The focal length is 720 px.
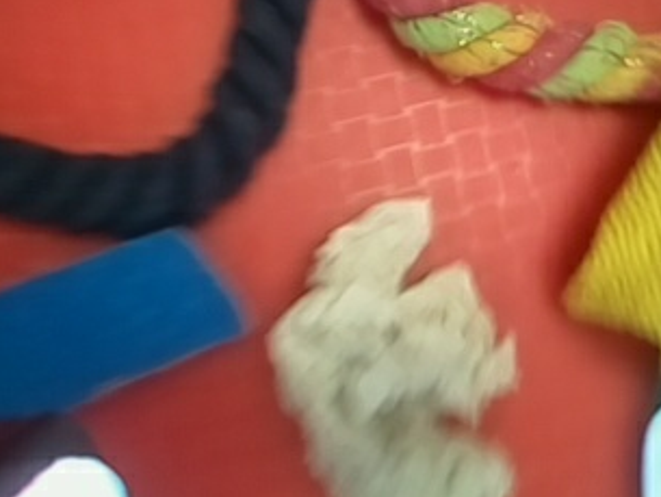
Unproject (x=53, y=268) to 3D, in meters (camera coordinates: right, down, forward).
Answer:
(-0.060, 0.004, 0.158)

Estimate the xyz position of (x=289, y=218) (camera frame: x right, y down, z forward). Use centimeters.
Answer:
(-0.9, -0.7, 16.0)

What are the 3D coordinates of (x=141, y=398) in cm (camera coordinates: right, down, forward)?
(-4.1, 3.2, 15.9)

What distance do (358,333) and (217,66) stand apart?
68mm

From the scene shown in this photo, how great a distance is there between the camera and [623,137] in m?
0.16

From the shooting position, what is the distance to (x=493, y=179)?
0.530 feet

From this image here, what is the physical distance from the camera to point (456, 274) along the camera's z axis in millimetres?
150

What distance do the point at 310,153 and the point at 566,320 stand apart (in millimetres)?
70

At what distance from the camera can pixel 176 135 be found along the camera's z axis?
0.521 ft

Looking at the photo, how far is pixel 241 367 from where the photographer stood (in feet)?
0.53

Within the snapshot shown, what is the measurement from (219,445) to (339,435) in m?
0.04

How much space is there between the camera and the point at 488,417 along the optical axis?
0.16m

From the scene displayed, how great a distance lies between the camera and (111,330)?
0.466 ft

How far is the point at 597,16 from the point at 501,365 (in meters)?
0.09

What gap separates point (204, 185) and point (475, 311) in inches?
2.40

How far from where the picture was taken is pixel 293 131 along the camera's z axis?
0.523 feet

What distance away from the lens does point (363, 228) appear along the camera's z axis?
149 mm

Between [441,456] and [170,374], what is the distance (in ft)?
0.20
